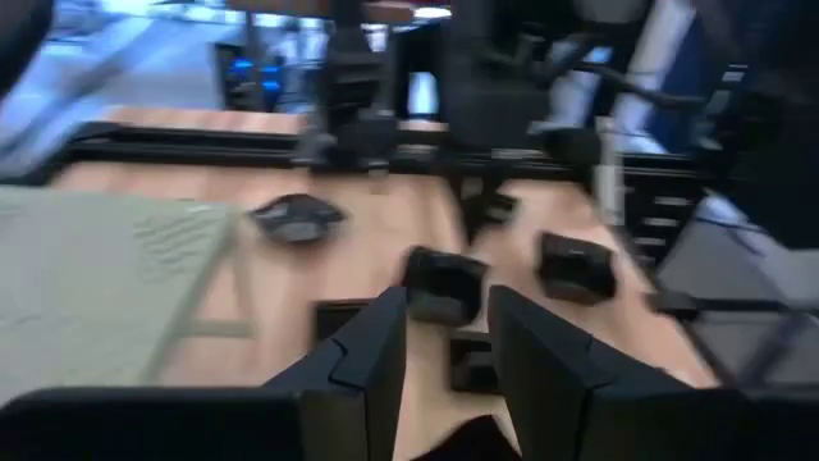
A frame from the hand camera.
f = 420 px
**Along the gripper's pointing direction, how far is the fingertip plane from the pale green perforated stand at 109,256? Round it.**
5 in

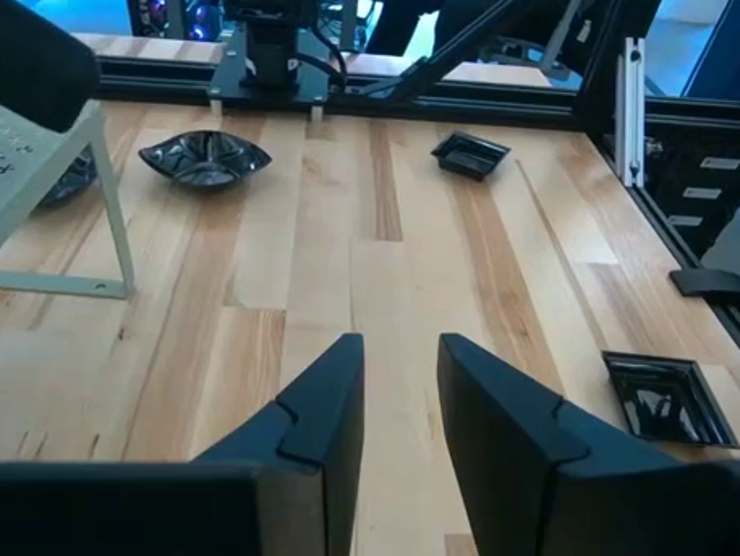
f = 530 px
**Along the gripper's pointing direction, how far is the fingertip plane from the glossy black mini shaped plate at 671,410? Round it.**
7 in

